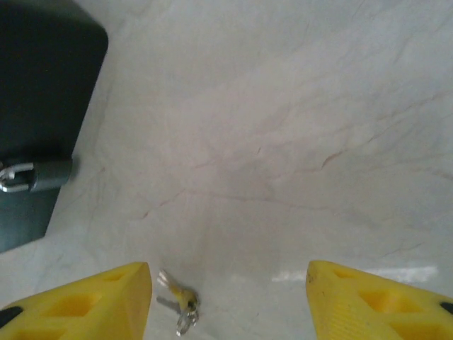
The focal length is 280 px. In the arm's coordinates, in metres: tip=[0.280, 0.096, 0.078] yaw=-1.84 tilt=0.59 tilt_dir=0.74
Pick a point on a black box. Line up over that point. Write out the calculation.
Black box: pixel (42, 92)
Spot straight below the gripper: (289, 216)
Offset right in the image ≈ -0.155 m
Offset up in the image ≈ 0.074 m
Image right, in the arm's axes = (cos(yaw), sin(yaw)) = (cos(-1.84), sin(-1.84)) = (-0.266, -0.964)
Image up, in the arm's axes = (-sin(yaw), cos(yaw)) = (0.964, -0.266)
Move = offset right × image right + offset up × image up = -0.155 × (-0.266, -0.964) + 0.074 × (0.964, -0.266) = (0.113, 0.130) m
Goal = tip + move = (0.280, 0.096) + (0.113, 0.130) = (0.393, 0.226) m
Length of the move = √(0.113² + 0.130²) = 0.172 m
Lined up before moving (within 0.02 m)? 0.172 ≥ 0.02, so no
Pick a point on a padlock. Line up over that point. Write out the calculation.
Padlock: pixel (44, 175)
Spot straight below the gripper: (289, 216)
Offset right in the image ≈ -0.188 m
Offset up in the image ≈ 0.013 m
Image right, in the arm's axes = (cos(yaw), sin(yaw)) = (cos(-1.84), sin(-1.84)) = (-0.266, -0.964)
Image up, in the arm's axes = (-sin(yaw), cos(yaw)) = (0.964, -0.266)
Move = offset right × image right + offset up × image up = -0.188 × (-0.266, -0.964) + 0.013 × (0.964, -0.266) = (0.063, 0.178) m
Goal = tip + move = (0.280, 0.096) + (0.063, 0.178) = (0.343, 0.274) m
Length of the move = √(0.063² + 0.178²) = 0.189 m
Lined up before moving (within 0.02 m)? 0.189 ≥ 0.02, so no
